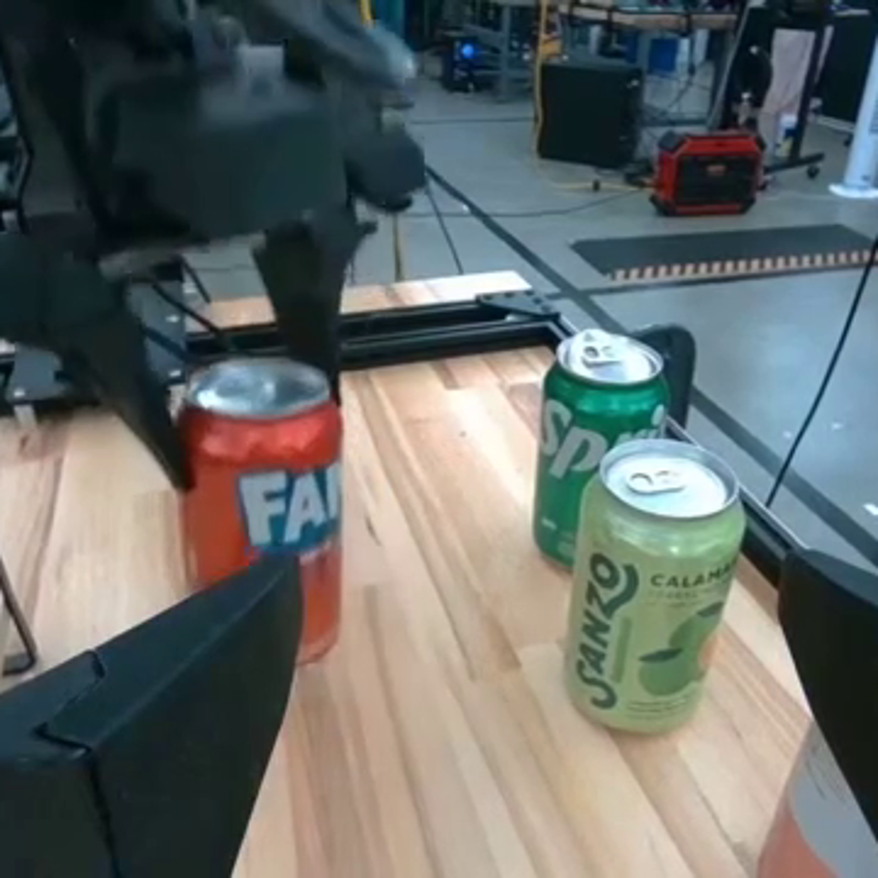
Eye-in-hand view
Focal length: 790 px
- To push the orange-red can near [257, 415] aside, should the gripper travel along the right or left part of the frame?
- Left
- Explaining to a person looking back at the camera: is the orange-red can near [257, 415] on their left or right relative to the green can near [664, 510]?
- Right
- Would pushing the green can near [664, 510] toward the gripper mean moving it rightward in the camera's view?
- No
